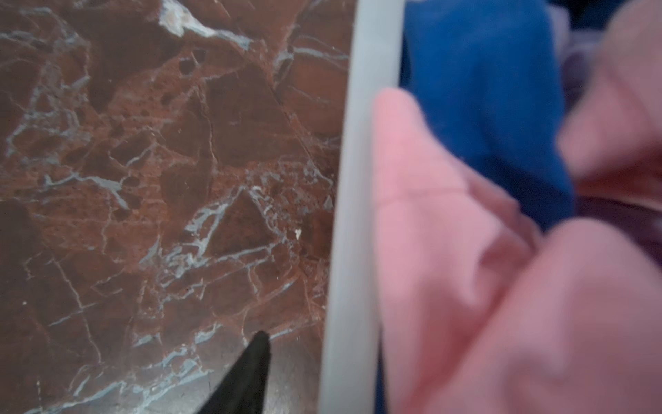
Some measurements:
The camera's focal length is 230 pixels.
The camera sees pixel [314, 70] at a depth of 0.173 m.
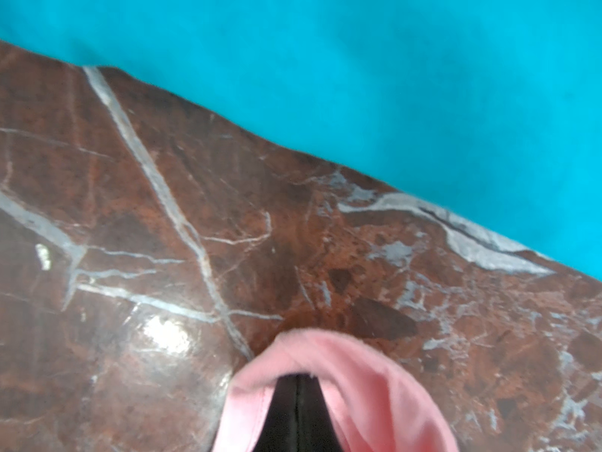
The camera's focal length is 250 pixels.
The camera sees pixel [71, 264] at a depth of 0.087 m.
